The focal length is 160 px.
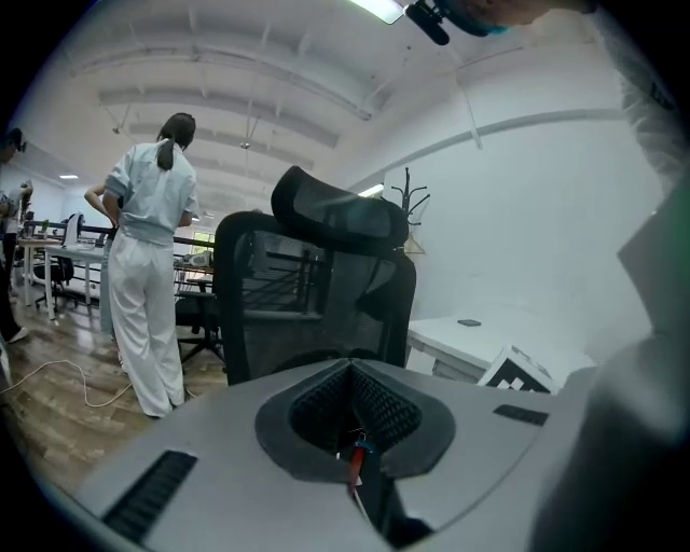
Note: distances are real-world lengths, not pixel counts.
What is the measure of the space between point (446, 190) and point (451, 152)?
36.4 cm

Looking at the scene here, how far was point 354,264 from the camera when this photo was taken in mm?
417

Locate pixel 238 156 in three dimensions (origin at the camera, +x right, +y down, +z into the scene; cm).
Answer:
(-289.6, -317.3, 321.4)

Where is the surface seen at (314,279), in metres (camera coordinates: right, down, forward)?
(-0.078, 0.005, 0.356)

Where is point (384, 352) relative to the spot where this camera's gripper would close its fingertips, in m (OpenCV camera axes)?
(0.087, 0.149, 0.307)

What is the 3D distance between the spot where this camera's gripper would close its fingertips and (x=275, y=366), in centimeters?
24.8

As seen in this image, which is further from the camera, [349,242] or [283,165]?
[283,165]

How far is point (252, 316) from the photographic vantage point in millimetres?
271

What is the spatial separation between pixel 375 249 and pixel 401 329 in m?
0.24

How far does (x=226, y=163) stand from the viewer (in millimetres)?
3410

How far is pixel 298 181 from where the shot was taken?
313 mm

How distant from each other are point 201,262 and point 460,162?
2.50m

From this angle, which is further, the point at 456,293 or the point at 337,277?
the point at 456,293

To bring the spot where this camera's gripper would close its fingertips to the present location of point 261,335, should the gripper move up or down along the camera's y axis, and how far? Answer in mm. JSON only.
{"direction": "down", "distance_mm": 55}

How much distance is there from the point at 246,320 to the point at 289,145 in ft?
14.23

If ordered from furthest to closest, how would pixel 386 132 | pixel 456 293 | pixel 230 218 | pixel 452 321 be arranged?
pixel 386 132
pixel 456 293
pixel 452 321
pixel 230 218

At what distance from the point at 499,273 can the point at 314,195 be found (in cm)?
104.5

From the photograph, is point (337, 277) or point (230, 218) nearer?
point (230, 218)

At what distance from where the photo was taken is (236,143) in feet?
9.07

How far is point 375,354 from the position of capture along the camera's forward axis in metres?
0.40

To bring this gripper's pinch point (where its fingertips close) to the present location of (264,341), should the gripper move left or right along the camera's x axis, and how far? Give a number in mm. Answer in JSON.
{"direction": "left", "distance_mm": 166}

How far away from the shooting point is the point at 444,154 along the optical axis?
1.06 m

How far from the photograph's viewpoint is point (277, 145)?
3031 mm

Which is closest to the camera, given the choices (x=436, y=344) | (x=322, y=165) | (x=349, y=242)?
(x=349, y=242)

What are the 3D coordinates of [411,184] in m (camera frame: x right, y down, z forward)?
(0.575, -0.864, 1.347)

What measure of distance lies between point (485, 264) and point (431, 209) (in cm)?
60.3

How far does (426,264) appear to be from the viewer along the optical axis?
1.18 metres
